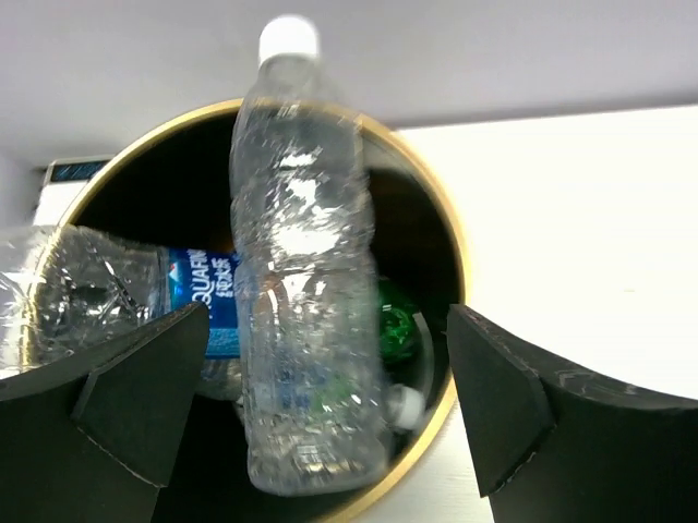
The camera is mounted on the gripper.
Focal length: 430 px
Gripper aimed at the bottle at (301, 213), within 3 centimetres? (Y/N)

Y

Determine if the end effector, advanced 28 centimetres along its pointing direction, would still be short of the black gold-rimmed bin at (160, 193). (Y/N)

N

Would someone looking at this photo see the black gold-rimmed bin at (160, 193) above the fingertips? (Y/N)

Y

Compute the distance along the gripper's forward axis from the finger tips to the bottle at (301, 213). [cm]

5.2

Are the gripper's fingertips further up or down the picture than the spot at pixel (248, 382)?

up

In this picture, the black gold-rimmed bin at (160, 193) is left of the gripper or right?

left

